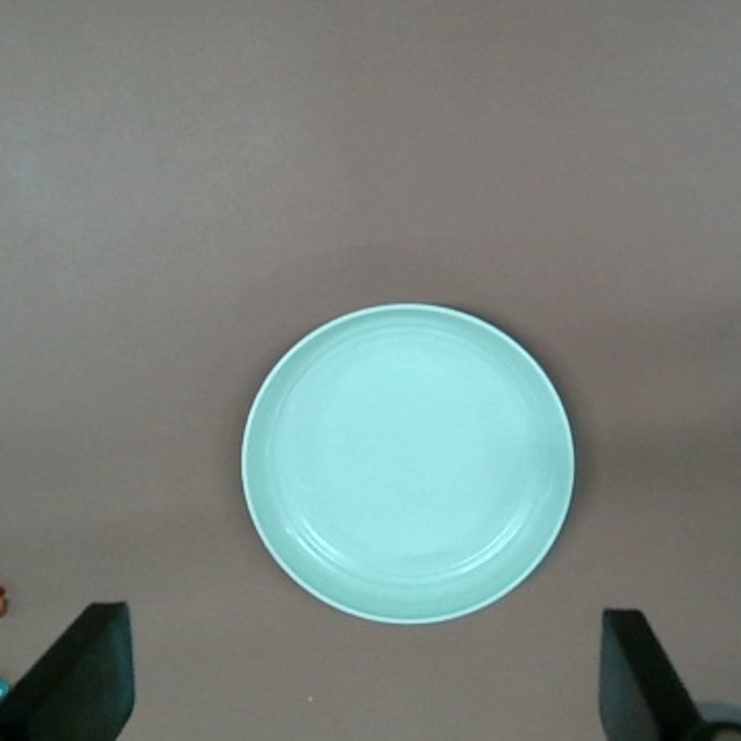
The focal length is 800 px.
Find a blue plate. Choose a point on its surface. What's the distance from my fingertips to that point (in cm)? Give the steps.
Where the fingertips would meet: at (373, 626), depth ≈ 16.4 cm
Blue plate: at (409, 436), depth ≈ 49.8 cm
Ahead = object depth - fingertip depth = 49.8 - 16.4 = 33.4 cm
Right of the fingertips ≈ 0.1 cm
Down from the fingertips ≈ 0.3 cm
Straight-line distance = √(ahead² + right² + down²) = √(33.4² + 0.1² + 0.3²) = 33.4 cm
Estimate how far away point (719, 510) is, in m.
0.502
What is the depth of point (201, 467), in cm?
50.9
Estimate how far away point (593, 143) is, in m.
0.471
